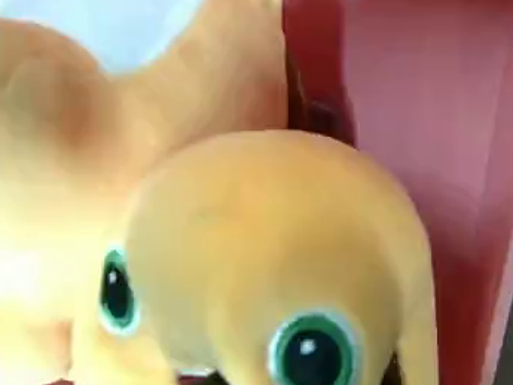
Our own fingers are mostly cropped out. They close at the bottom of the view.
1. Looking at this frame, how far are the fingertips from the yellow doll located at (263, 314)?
0.045 m
